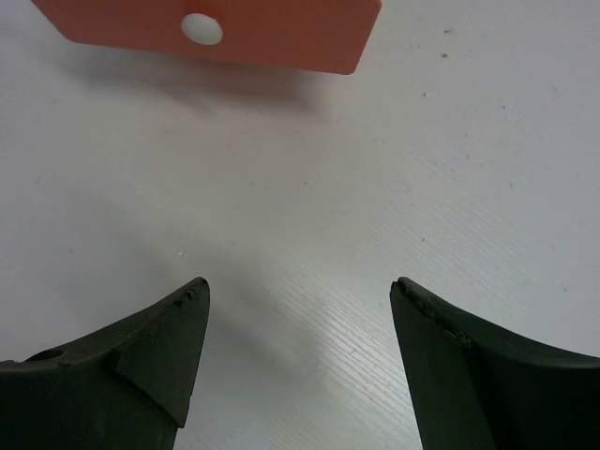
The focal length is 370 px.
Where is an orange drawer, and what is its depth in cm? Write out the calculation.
Position in the image: (313, 35)
Edge pixels: (67, 37), (367, 37)
Size in the image = 367 − 67 = 300 px
True size ≈ 17.8 cm
Distance from the camera = focal length × true size / size in the image = 370 × 17.8 / 300 = 22.0 cm
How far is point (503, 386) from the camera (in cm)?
6.6
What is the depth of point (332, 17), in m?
0.19
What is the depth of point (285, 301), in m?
0.27
